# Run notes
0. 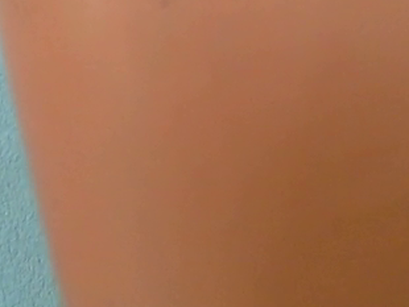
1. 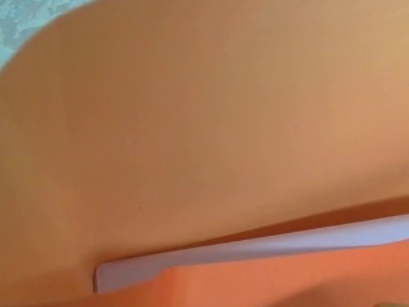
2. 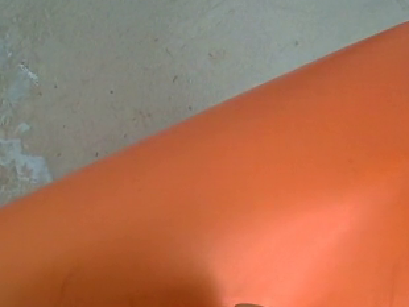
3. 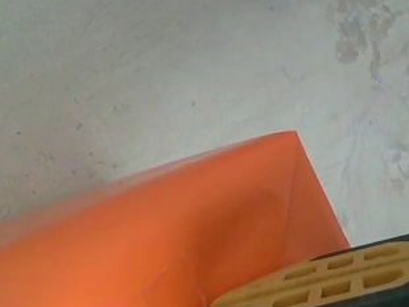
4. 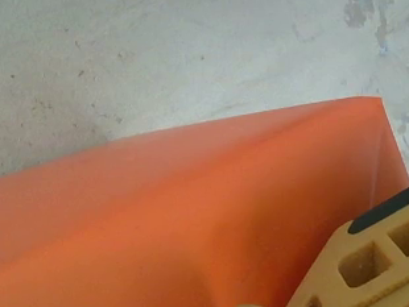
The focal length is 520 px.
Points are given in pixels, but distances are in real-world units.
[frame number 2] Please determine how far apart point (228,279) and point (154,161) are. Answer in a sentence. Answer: The Euclidean distance from point (228,279) to point (154,161) measures 0.027m.
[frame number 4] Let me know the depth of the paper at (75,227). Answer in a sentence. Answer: The paper at (75,227) lies at roughly 0.087m from the camera.
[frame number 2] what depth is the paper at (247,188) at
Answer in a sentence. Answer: In camera coordinates, the paper at (247,188) has a depth of 0.102m.
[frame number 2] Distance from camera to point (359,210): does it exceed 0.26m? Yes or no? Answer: No
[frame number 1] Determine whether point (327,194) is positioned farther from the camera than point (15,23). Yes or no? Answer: No
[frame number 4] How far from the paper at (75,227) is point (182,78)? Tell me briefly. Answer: Straight-line distance, point (182,78) to the paper at (75,227): 0.228m.
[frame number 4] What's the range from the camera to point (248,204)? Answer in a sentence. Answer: The distance between the camera and point (248,204) comes out to 0.108m.
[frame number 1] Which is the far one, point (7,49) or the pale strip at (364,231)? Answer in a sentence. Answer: Comparing the pale strip at (364,231) and point (7,49), the more distant object is point (7,49).
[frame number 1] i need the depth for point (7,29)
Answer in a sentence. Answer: The photo places point (7,29) at a depth of 0.340m.
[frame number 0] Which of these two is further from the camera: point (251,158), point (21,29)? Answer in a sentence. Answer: As for point (251,158) and point (21,29), the farther away is point (21,29).
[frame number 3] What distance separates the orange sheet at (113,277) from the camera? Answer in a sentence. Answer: The depth of the orange sheet at (113,277) is 0.132m.
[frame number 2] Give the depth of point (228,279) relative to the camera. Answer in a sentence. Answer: Point (228,279) has a depth from the camera of 0.097m.
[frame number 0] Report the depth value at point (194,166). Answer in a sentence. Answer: The distance between the lens and point (194,166) is 0.093m.
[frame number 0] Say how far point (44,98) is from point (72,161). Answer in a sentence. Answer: The actual distance between point (44,98) and point (72,161) is close to 0.015m.
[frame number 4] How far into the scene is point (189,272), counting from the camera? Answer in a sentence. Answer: The range from the camera to point (189,272) is 0.093m.
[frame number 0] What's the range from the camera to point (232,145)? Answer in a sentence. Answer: The depth at point (232,145) is 0.094m.
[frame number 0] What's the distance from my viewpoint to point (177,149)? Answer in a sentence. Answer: Looking through the camera, point (177,149) is about 0.095m away.
